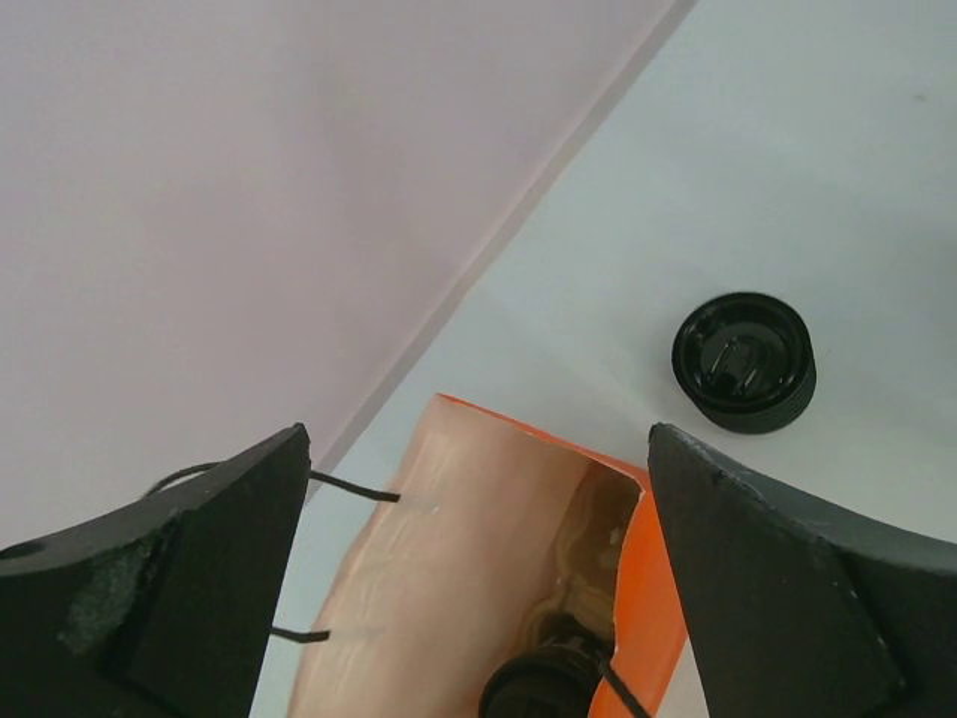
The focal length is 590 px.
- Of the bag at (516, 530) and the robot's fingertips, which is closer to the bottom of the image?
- the bag at (516, 530)
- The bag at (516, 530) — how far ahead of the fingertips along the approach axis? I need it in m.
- 0.086 m
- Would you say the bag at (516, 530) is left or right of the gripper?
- right
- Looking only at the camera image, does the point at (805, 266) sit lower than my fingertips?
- no
